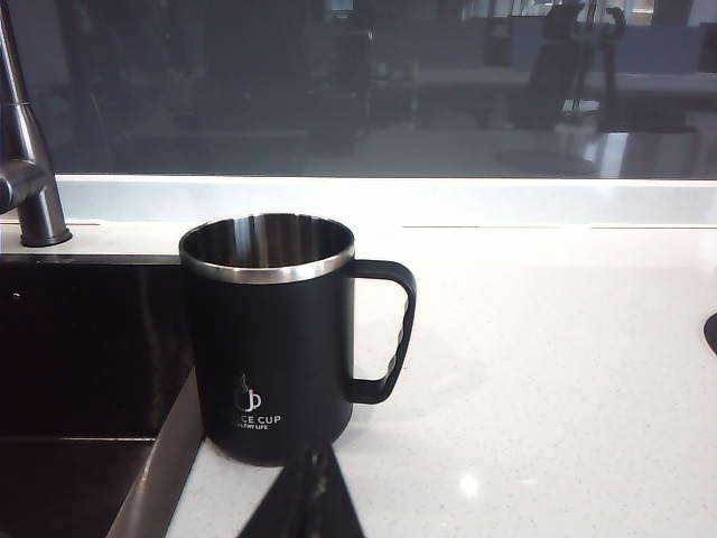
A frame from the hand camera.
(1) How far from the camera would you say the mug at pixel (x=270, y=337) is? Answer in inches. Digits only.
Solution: 8.8
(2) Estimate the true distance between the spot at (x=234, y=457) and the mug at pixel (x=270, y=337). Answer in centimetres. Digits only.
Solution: 8.0
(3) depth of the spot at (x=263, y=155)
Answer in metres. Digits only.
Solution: 0.600
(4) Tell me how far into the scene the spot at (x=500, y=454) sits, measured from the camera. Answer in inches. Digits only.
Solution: 10.6
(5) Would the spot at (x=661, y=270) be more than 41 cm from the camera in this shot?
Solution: yes
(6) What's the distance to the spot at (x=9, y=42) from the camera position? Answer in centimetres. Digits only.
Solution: 47.9
